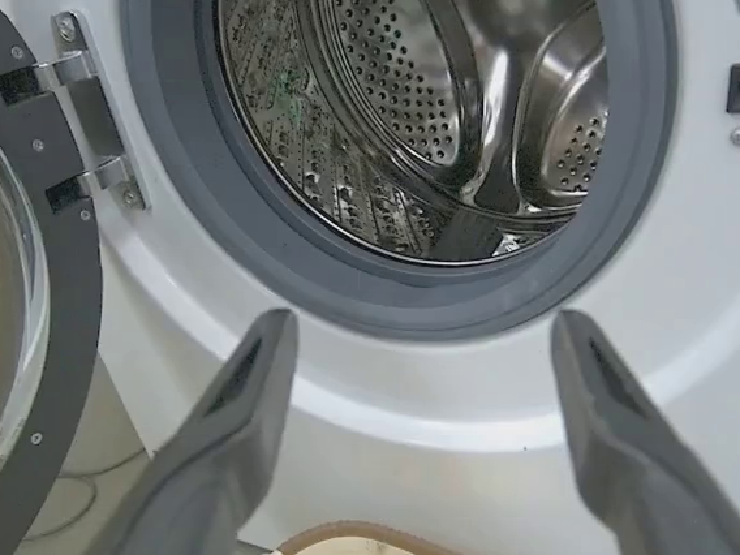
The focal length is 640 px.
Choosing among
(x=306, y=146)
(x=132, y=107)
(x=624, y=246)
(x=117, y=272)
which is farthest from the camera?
(x=306, y=146)

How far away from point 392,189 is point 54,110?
1.302ft

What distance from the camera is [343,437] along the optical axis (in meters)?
0.498

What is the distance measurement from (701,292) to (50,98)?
412 mm

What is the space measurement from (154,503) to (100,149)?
444 mm

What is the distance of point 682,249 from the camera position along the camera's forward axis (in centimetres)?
31.9

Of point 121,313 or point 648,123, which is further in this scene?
point 121,313

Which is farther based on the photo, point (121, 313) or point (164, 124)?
point (121, 313)

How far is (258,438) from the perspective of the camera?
0.087m

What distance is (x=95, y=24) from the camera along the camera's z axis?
16.84 inches

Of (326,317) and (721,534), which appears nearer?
(721,534)

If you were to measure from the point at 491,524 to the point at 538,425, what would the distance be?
0.105m

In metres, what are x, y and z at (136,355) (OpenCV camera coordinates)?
(-0.205, 0.069, 0.573)

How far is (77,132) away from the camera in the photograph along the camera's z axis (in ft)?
1.501

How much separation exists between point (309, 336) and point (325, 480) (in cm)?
14.0

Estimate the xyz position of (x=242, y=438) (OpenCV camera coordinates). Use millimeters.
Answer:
(-17, 21, 85)

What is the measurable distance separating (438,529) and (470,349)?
0.174 metres

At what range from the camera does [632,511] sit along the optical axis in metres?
0.074

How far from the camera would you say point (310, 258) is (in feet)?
1.555

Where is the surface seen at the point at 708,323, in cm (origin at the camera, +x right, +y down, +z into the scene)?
(18.1, 2.5, 32.8)

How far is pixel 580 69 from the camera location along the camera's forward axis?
0.640 m

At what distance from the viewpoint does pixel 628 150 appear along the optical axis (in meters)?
0.304

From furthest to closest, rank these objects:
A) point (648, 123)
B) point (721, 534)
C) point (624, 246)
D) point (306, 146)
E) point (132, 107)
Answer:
1. point (306, 146)
2. point (132, 107)
3. point (624, 246)
4. point (648, 123)
5. point (721, 534)
